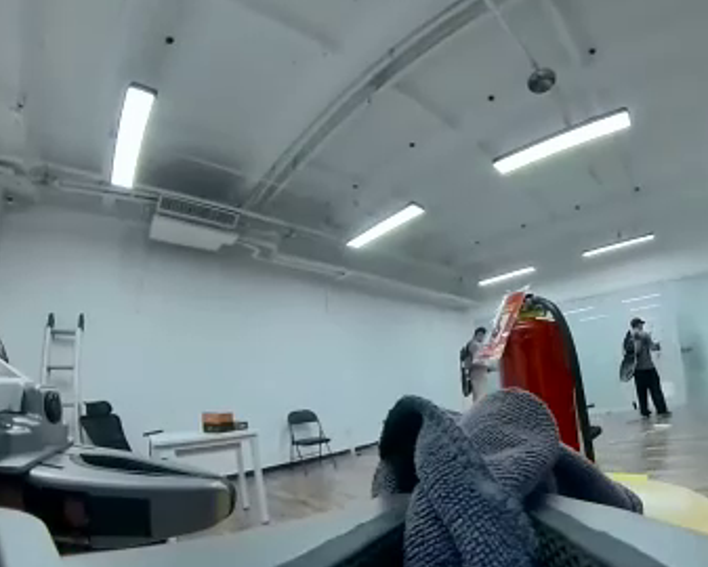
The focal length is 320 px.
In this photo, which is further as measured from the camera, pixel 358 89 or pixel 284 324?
pixel 284 324

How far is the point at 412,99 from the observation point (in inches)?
118.31

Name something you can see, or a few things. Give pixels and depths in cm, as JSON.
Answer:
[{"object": "cloth", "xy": [475, 530], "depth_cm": 5.7}, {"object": "fire extinguisher", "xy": [543, 379], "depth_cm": 39.8}]

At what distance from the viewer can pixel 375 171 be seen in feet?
13.680

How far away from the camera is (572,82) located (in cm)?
242.8

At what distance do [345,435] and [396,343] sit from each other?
75.28 inches

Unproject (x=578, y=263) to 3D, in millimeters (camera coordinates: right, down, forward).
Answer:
(4277, -545, 5193)

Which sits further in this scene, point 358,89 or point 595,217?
point 595,217

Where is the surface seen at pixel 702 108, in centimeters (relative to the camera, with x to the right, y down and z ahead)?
(354.4, -226.9, 200.0)

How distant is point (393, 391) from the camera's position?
5463 millimetres

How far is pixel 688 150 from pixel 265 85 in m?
5.000

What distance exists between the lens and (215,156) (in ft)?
11.513

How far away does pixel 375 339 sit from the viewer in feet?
18.363

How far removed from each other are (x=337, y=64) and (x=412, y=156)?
64.28 inches

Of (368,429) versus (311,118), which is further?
(368,429)

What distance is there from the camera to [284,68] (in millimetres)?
2544

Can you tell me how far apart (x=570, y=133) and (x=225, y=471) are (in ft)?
16.653

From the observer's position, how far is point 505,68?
2.498 m
